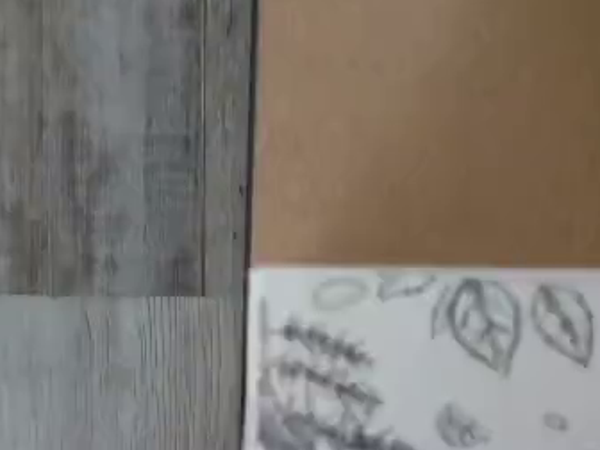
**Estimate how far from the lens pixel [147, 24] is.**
Somewhere near 372 millimeters.

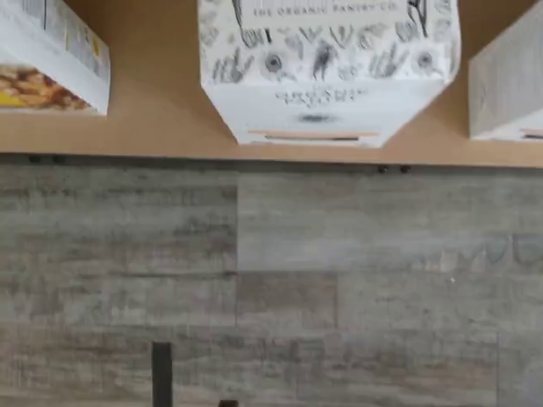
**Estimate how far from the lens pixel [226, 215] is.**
Somewhere near 498 millimeters.

